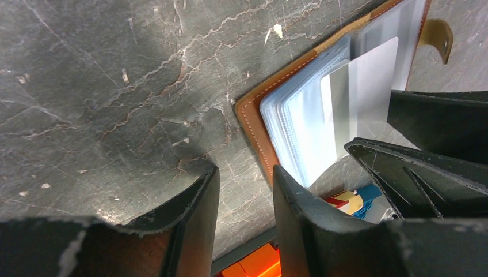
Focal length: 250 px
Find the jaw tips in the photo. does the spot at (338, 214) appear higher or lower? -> Lower
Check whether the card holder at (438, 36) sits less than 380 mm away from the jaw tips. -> Yes
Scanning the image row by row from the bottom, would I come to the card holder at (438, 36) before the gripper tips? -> No
